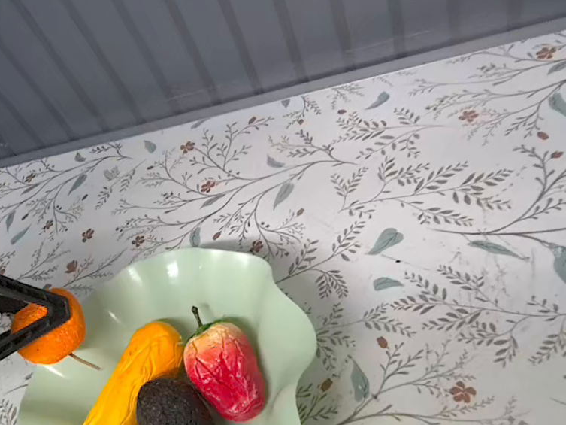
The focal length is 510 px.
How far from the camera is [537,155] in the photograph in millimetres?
427

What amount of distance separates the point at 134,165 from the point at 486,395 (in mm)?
450

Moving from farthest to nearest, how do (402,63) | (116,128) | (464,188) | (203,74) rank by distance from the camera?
(116,128)
(203,74)
(402,63)
(464,188)

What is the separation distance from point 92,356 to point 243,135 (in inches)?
11.01

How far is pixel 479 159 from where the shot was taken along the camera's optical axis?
445 millimetres

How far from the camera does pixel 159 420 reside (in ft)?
1.061

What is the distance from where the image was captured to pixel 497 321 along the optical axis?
350mm

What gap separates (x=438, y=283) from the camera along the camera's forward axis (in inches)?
15.08

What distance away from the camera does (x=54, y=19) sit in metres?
0.599

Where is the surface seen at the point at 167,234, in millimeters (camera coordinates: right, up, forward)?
(-120, -23, 515)

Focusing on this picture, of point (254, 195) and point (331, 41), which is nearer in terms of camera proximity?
point (254, 195)

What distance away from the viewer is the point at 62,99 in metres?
0.681

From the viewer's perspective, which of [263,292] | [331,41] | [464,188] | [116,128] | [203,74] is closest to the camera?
[263,292]

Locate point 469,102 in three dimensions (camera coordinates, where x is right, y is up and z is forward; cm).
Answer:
(17.0, 9.1, 48.9)

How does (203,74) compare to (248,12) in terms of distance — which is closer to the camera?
(248,12)

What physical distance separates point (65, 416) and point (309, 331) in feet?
0.664

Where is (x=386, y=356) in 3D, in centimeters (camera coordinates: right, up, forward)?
(7.4, -9.9, 36.0)

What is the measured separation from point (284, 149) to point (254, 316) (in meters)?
0.208

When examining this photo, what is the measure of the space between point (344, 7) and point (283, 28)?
0.068 metres

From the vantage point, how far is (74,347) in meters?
0.359

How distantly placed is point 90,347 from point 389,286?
244mm

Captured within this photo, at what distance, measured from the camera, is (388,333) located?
0.371m

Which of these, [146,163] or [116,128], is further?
[116,128]
